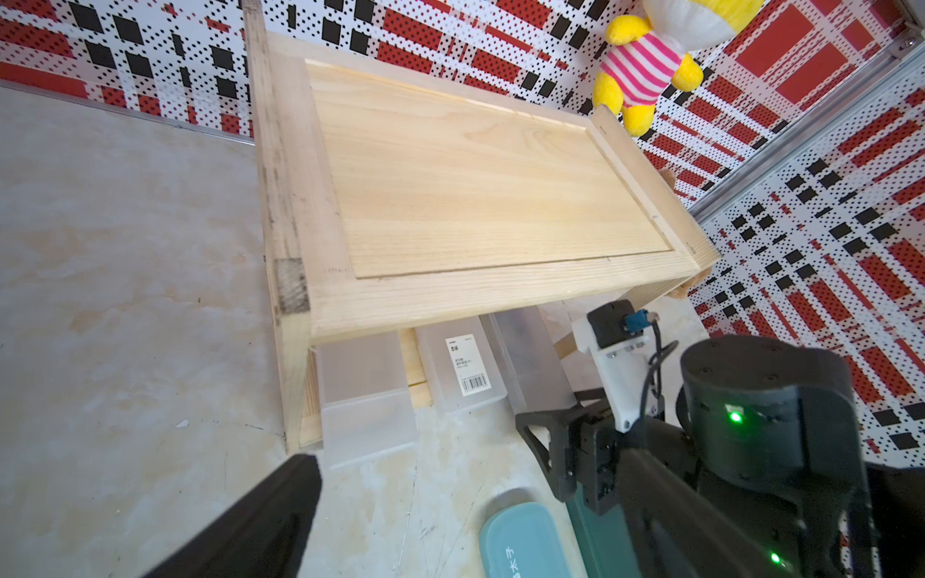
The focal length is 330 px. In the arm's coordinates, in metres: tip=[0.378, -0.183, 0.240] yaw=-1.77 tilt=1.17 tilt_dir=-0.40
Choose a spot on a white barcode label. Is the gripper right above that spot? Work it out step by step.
White barcode label: at (464, 350)
Where the gripper would land: (349, 523)
Error right in the image ≈ 0.077 m
Error up in the image ≈ 0.136 m
Image right, in the arm's axes = (cos(yaw), sin(yaw)) = (cos(-1.77), sin(-1.77)) = (-0.198, -0.980)
Image up, in the arm's axes = (-sin(yaw), cos(yaw)) = (0.980, -0.198)
Move = error right · image right + error up · image up = 0.077 · (-0.198, -0.980) + 0.136 · (0.980, -0.198) = (0.118, -0.102) m
Goal = tip + move = (0.378, -0.183) + (0.118, -0.102) = (0.496, -0.285) m
Length of the move = √(0.118² + (-0.102)²) = 0.156 m
Lined up (within 0.02 m)? 0.156 ≥ 0.02, so no
